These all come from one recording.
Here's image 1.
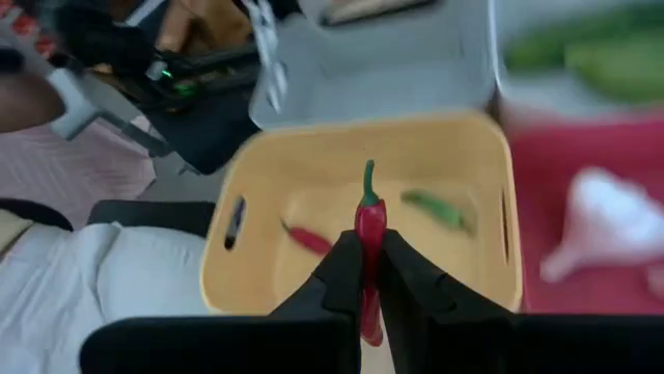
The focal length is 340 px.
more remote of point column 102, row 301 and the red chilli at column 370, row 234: point column 102, row 301
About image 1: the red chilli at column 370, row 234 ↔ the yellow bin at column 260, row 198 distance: 21 cm
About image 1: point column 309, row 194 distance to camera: 32 cm
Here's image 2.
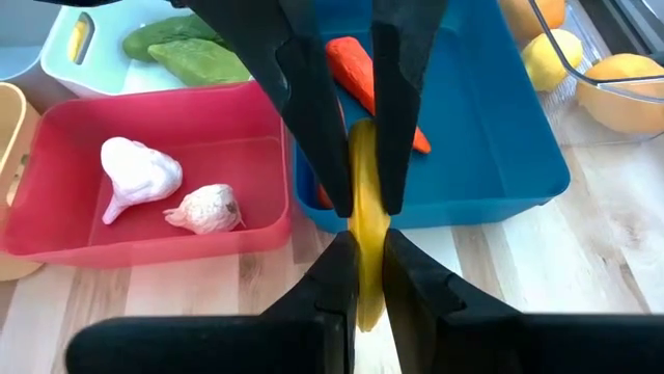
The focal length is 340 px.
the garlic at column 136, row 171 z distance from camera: 25 cm
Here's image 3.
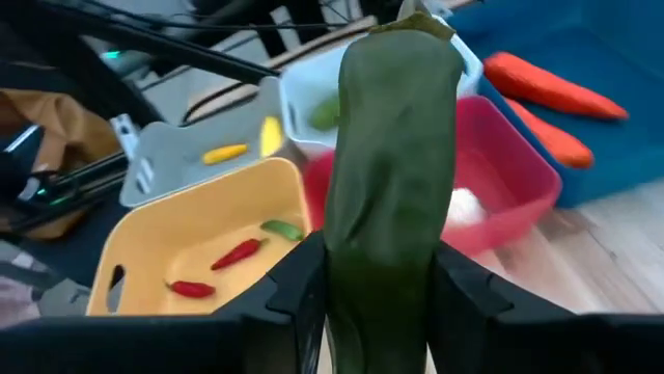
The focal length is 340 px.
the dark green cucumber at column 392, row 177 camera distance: 9 cm
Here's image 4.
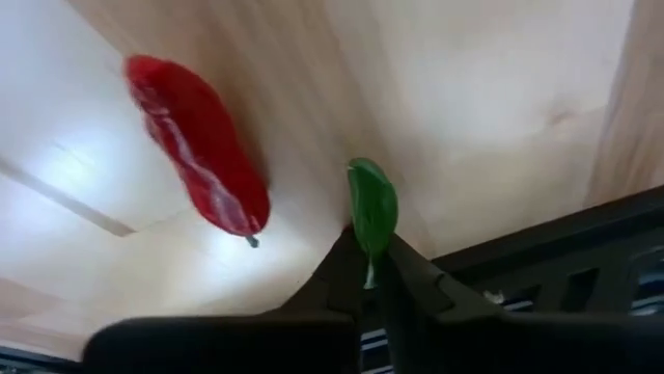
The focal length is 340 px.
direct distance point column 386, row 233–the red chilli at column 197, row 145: 5 cm
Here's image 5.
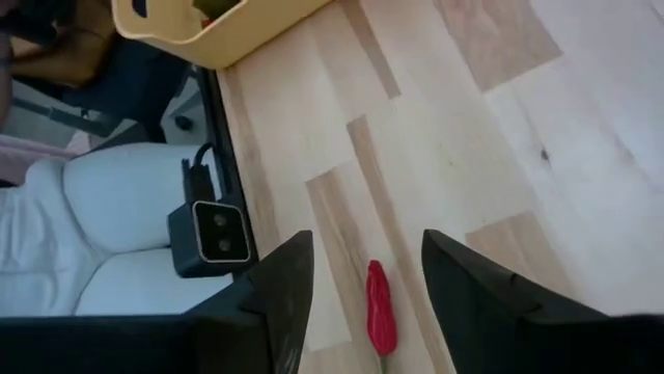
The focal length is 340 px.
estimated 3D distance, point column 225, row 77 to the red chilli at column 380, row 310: 24 cm
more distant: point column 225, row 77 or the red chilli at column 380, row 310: point column 225, row 77
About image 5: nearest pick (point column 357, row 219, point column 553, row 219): point column 553, row 219
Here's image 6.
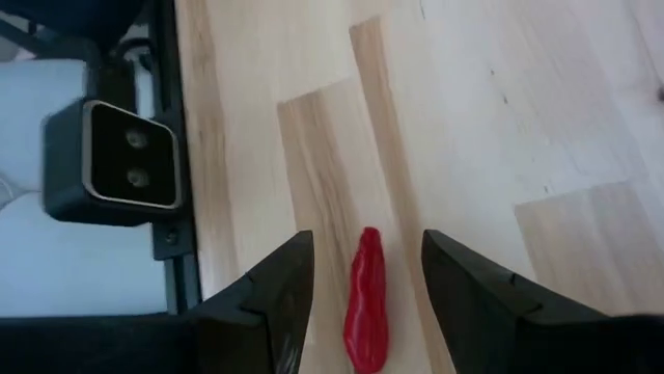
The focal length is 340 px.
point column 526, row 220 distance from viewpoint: 12 cm
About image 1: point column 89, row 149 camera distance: 156 cm
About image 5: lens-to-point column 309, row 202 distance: 24 cm
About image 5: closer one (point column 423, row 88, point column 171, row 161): point column 423, row 88
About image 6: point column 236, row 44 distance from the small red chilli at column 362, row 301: 15 cm
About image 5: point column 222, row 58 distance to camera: 28 cm
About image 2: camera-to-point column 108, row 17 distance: 33 cm
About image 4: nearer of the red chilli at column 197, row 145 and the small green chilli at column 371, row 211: the red chilli
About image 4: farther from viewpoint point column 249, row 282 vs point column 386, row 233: point column 249, row 282
